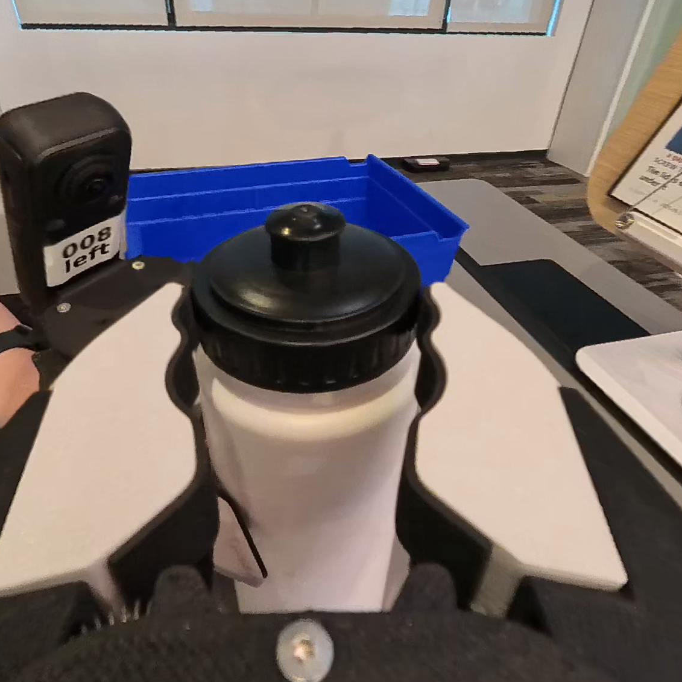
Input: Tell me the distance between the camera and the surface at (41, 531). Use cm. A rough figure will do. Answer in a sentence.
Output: The scene depth at the surface at (41, 531) is 7 cm.
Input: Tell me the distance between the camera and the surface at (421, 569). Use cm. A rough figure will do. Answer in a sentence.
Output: The scene depth at the surface at (421, 569) is 6 cm.
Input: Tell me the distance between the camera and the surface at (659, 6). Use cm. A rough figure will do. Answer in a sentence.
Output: The scene depth at the surface at (659, 6) is 281 cm.
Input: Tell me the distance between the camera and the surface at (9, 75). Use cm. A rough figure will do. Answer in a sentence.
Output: The scene depth at the surface at (9, 75) is 222 cm.
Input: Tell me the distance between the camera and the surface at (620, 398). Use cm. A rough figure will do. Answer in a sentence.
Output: The scene depth at the surface at (620, 398) is 41 cm.
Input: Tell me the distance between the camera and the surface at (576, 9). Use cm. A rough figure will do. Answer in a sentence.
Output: The scene depth at the surface at (576, 9) is 290 cm.
